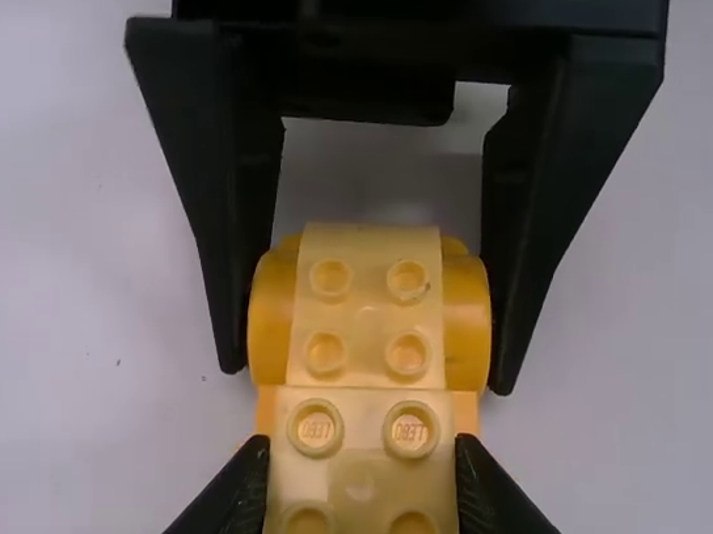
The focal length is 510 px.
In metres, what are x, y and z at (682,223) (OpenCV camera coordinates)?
(0.102, -0.014, 0.160)

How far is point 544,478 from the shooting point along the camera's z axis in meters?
0.127

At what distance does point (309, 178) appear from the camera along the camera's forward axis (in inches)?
6.76

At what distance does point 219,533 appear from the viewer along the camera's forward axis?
60 mm

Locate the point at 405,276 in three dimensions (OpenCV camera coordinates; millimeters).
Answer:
(10, 2, 107)

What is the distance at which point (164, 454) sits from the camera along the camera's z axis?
0.433 feet

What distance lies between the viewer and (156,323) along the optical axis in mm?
149

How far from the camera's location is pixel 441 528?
0.082 m

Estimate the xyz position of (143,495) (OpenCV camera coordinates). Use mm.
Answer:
(-54, 58, 127)

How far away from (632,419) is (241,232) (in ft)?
0.364

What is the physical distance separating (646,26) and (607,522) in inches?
4.34

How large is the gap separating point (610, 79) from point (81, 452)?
0.151 m

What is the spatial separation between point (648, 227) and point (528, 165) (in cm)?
7.6

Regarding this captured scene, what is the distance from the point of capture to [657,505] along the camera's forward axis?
0.123m

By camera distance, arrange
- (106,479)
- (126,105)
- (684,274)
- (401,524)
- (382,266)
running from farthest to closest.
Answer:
(126,105) > (684,274) > (106,479) > (382,266) > (401,524)

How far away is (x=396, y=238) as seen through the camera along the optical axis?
0.370 feet

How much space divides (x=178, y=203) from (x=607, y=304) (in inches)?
5.38

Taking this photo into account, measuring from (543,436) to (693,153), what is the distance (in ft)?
0.369

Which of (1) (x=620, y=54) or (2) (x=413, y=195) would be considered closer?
(1) (x=620, y=54)

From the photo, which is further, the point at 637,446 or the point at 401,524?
the point at 637,446

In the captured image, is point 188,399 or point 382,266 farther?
point 188,399

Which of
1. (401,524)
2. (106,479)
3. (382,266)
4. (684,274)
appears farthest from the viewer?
(684,274)

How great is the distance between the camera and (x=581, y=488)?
12.6 centimetres
